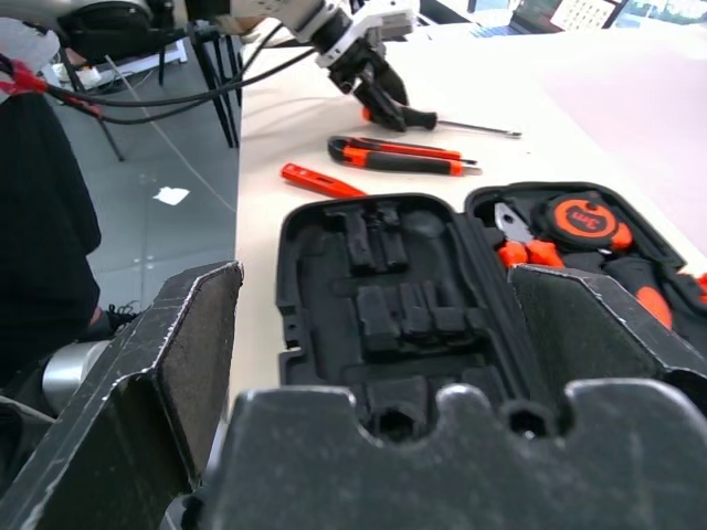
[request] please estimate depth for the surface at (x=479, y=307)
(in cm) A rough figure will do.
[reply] 29 cm
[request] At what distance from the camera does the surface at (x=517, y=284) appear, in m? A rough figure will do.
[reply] 0.10 m
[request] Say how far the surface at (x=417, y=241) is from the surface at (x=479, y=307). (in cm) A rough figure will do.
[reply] 8 cm
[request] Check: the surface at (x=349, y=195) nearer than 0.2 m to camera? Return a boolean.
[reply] False
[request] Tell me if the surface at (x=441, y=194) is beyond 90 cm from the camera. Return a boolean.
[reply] False
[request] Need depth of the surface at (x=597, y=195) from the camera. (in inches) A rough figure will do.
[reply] 14 in
